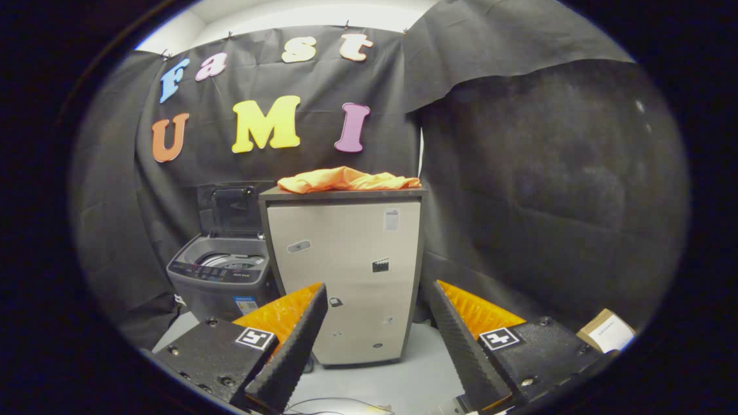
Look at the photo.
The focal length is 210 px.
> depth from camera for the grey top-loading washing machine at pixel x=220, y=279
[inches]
17.9 in
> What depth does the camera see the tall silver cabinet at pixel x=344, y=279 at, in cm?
49.0 cm
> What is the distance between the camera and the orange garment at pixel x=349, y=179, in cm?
46.3 cm
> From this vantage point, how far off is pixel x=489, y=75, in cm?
40.6 cm
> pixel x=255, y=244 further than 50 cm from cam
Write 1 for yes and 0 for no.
1
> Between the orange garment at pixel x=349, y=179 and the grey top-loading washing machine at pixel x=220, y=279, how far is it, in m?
0.496 m
